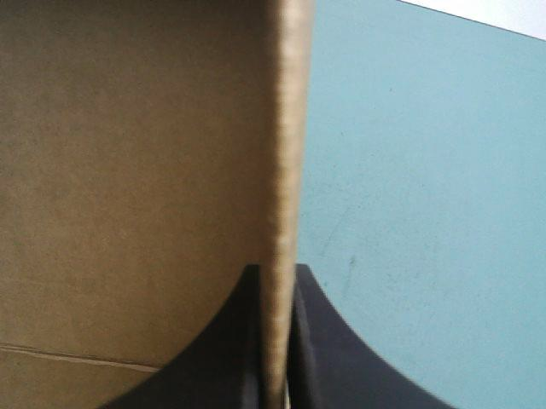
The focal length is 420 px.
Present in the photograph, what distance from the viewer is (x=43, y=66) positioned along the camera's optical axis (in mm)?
170

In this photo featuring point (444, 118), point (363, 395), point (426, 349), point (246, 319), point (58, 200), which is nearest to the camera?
point (363, 395)

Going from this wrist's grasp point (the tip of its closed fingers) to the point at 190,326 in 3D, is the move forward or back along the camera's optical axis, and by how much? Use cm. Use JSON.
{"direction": "forward", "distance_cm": 7.7}

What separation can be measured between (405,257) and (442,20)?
0.323m

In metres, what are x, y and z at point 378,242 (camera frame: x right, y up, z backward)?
(0.111, -0.060, -0.441)

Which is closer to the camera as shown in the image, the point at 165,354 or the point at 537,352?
the point at 165,354

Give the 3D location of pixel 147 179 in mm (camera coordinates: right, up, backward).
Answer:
(-54, 2, -184)

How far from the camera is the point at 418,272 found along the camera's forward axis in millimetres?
434

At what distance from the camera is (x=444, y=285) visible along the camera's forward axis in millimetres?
433

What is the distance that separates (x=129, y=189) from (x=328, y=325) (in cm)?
12.6

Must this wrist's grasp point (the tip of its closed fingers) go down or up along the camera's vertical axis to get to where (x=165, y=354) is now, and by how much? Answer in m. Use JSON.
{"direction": "down", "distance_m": 0.049}

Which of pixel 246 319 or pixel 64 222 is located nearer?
pixel 246 319

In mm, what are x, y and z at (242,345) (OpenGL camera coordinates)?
(-5, -30, -78)

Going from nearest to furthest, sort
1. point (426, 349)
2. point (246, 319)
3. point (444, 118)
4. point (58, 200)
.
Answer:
point (246, 319) → point (58, 200) → point (426, 349) → point (444, 118)

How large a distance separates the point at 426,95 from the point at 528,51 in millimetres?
161

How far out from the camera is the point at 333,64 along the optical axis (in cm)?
51.3

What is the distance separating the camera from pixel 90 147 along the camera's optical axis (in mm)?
181

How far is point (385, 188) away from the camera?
0.463m

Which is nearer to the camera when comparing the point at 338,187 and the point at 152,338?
the point at 152,338

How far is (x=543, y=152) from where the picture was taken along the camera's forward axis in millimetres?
498

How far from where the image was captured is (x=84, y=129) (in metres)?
0.179

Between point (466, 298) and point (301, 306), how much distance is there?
1.299 ft

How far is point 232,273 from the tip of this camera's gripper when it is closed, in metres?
0.072

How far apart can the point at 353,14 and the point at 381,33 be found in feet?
0.143

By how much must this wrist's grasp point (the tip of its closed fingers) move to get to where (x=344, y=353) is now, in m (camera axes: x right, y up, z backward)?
(0.012, 0.002, 0.046)

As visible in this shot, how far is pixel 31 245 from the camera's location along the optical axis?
193 millimetres

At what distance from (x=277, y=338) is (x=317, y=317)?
13 millimetres
